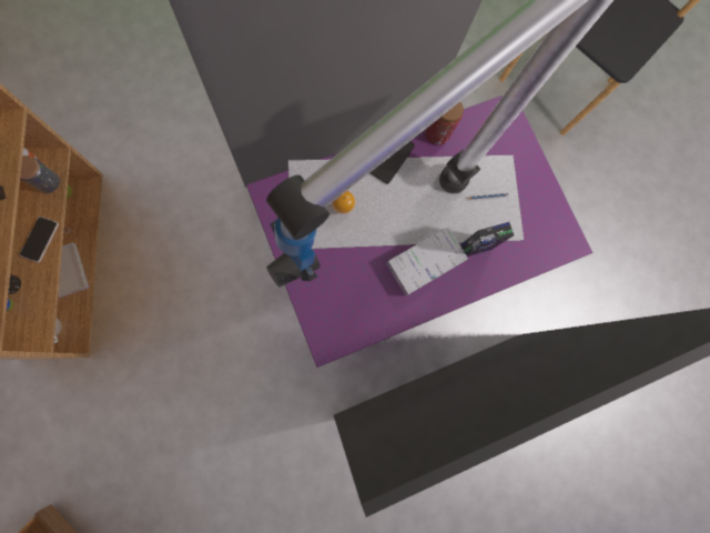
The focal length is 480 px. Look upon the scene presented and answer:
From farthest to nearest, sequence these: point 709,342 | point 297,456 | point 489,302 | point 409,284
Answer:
point 489,302, point 297,456, point 409,284, point 709,342

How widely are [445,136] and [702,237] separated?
5.292ft

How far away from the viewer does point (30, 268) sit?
1.673 metres

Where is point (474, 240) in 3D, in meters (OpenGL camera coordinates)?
(0.303, 0.066, -1.233)

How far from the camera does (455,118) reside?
4.131ft

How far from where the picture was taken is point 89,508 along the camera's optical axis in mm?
1804

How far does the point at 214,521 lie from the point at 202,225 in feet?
3.793

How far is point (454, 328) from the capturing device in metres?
2.041

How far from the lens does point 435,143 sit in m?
1.386

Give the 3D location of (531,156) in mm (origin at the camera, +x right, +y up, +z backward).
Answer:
(517, 323, -1417)

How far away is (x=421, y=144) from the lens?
139.6 cm

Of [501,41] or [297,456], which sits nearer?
[501,41]

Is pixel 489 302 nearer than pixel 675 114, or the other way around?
pixel 489 302

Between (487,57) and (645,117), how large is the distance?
2.139 metres

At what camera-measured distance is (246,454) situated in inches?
74.10

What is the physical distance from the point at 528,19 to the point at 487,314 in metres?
1.593

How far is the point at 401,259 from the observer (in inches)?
50.57
